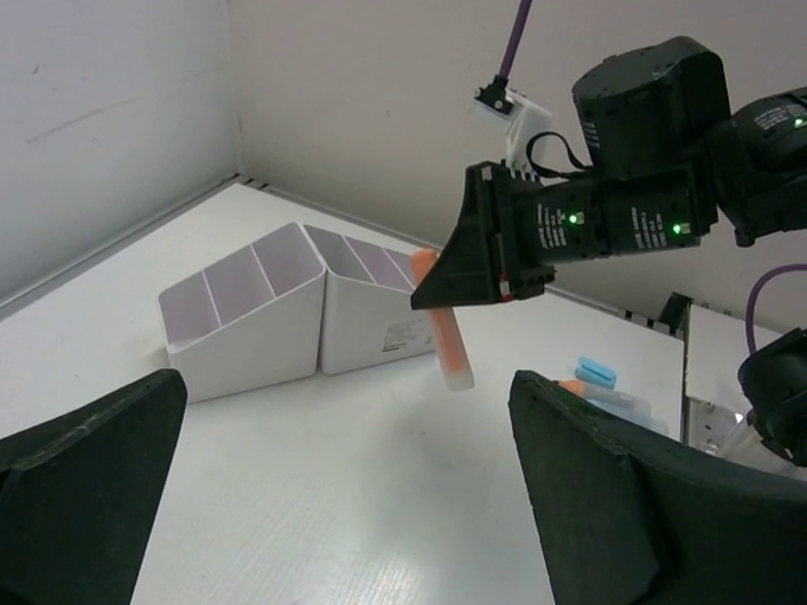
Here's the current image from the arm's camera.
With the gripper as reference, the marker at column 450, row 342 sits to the right.
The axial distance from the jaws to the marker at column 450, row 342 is 17.6 cm.
